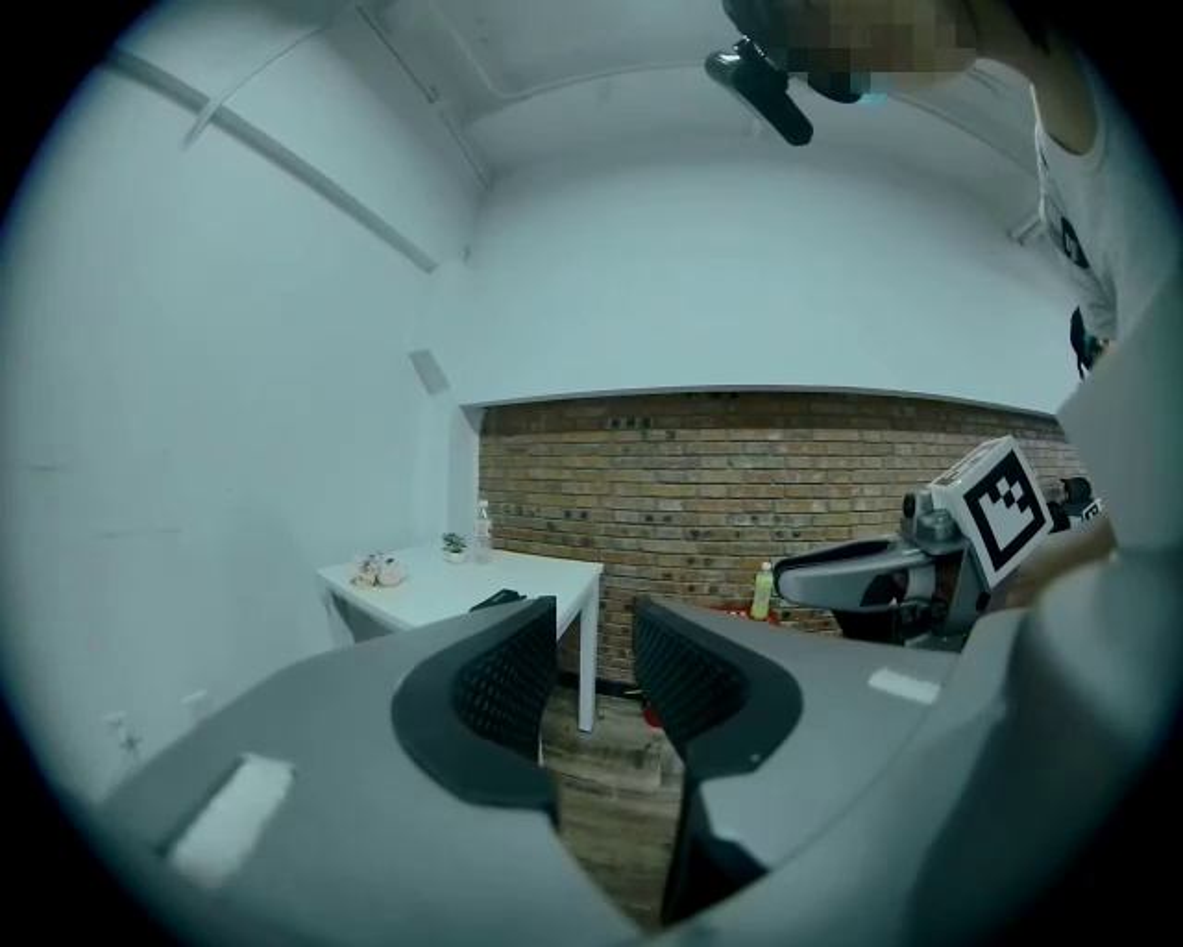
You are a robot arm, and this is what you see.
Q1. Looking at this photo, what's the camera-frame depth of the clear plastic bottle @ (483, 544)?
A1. 92.3 cm

